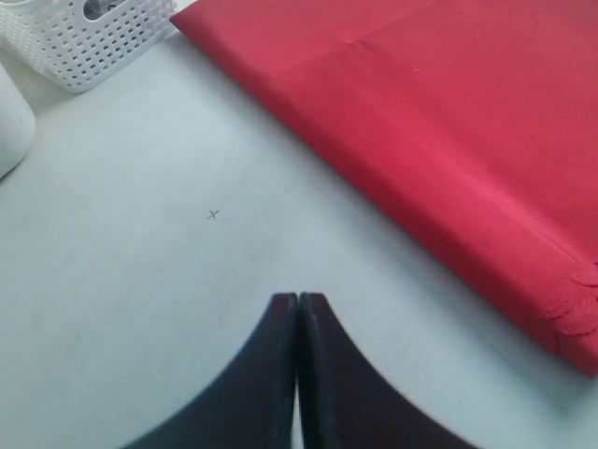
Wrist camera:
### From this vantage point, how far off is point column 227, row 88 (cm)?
About 38.2 cm

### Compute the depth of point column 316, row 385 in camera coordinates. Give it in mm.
About 76 mm

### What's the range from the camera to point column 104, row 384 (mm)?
About 253 mm

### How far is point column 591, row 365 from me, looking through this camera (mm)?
About 232 mm

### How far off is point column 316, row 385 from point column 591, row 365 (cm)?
About 21.8 cm

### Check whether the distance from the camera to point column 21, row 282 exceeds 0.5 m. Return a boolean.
False

